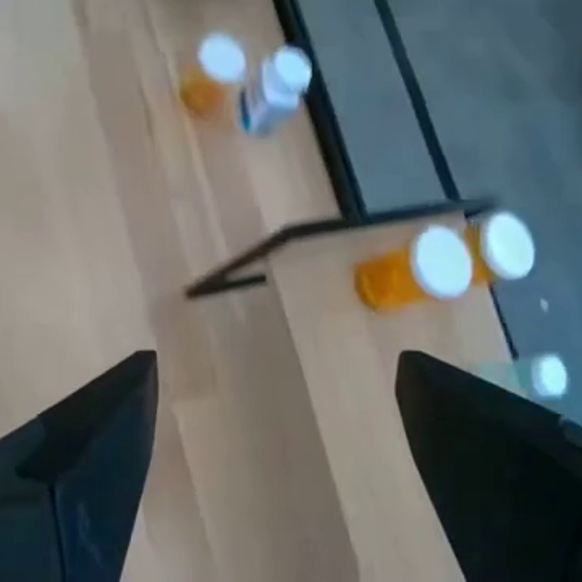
In this picture, the orange bottle at 424,272 is left of the gripper or right?
right
Tell me the distance from the viewpoint to the orange bottle at 424,272. A rough figure will do.
13 in
